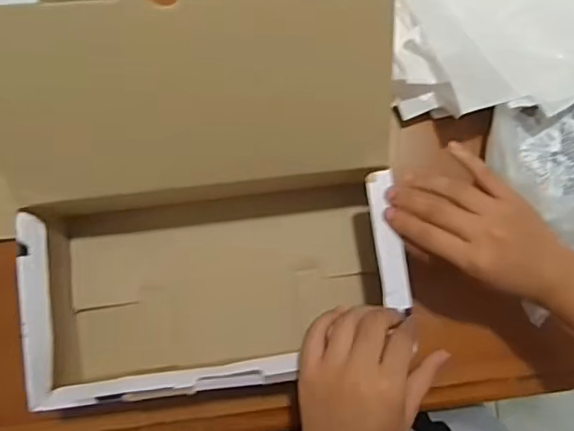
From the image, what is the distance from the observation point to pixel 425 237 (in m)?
0.399

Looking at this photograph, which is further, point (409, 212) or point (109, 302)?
point (109, 302)

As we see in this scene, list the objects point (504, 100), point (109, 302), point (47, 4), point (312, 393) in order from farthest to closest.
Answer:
point (109, 302) > point (504, 100) > point (312, 393) > point (47, 4)

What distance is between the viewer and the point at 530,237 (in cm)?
38.1

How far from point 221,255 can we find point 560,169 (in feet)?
1.038

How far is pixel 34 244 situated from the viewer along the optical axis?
0.441 meters

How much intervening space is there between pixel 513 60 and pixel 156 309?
386mm

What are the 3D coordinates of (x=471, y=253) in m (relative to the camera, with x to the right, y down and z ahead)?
(0.127, 0.026, 0.382)

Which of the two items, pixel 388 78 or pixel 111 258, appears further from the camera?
pixel 111 258

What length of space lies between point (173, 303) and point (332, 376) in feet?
0.666

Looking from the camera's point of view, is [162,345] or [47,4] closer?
[47,4]

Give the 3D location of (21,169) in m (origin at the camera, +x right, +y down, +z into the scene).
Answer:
(-0.184, -0.032, 0.415)

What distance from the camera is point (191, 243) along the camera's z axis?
522 millimetres

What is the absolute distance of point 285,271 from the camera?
20.60 inches

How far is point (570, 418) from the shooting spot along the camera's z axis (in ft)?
3.996

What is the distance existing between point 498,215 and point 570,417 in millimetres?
1061

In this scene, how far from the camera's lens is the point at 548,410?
122.7 centimetres

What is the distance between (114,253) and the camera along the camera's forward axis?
518mm

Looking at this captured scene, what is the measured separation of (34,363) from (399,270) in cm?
27.2

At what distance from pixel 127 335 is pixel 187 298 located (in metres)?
0.059

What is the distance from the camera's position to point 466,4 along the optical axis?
506 mm

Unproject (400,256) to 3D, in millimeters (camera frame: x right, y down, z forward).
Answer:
(86, 31, 426)

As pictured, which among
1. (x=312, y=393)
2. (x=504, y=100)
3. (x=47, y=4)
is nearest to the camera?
(x=47, y=4)
